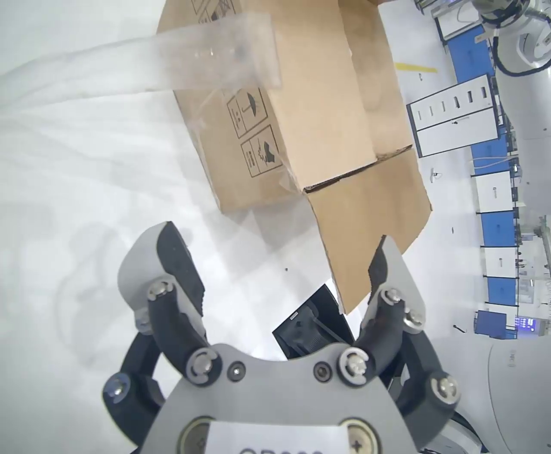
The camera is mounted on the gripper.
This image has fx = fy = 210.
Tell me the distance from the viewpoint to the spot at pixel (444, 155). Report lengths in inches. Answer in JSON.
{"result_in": 142.3}
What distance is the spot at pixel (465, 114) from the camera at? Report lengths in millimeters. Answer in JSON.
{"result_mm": 2260}
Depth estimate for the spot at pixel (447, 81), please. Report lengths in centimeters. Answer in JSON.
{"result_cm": 461.2}
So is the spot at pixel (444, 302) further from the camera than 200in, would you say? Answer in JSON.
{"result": false}
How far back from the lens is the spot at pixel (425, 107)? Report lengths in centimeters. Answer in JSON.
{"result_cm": 251.0}
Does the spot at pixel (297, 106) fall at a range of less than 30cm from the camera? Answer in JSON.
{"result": true}
